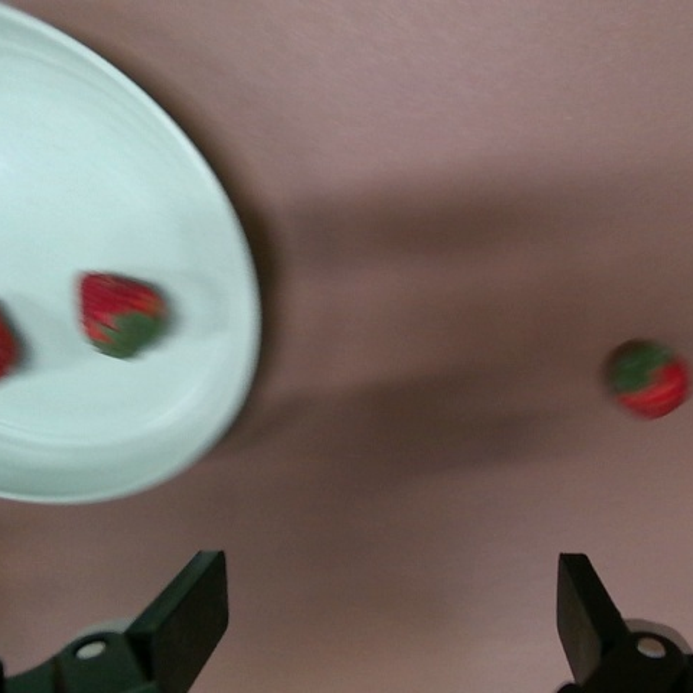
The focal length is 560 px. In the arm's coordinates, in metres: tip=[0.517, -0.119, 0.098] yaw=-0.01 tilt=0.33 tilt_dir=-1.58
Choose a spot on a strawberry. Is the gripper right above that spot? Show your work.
Strawberry: at (124, 311)
Spot straight below the gripper: (405, 397)
Offset right in the picture ≈ -0.108 m
Offset up in the picture ≈ 0.052 m
Picture right, in the arm's axes = (cos(yaw), sin(yaw)) = (cos(-0.01), sin(-0.01)) = (1.000, -0.010)
Picture up, in the arm's axes = (-sin(yaw), cos(yaw)) = (0.010, 1.000)
Move = offset right × picture right + offset up × picture up = -0.108 × (1.000, -0.010) + 0.052 × (0.010, 1.000) = (-0.107, 0.053) m
New position = tip + move = (0.517, -0.119) + (-0.107, 0.053) = (0.410, -0.066) m
Distance to move = √((-0.107)² + 0.053²) = 0.119 m
Lined up (within 0.02 m)? 0.119 ≥ 0.02, so no
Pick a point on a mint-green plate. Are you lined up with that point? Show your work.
Mint-green plate: at (83, 179)
Spot straight below the gripper: (405, 397)
Offset right in the picture ≈ -0.123 m
Offset up in the picture ≈ 0.100 m
Picture right, in the arm's axes = (cos(yaw), sin(yaw)) = (cos(-0.01), sin(-0.01)) = (1.000, -0.010)
Picture up, in the arm's axes = (-sin(yaw), cos(yaw)) = (0.010, 1.000)
Move = offset right × picture right + offset up × picture up = -0.123 × (1.000, -0.010) + 0.100 × (0.010, 1.000) = (-0.122, 0.101) m
New position = tip + move = (0.517, -0.119) + (-0.122, 0.101) = (0.395, -0.018) m
Distance to move = √((-0.122)² + 0.101²) = 0.158 m
Lined up (within 0.02 m)? 0.158 ≥ 0.02, so no
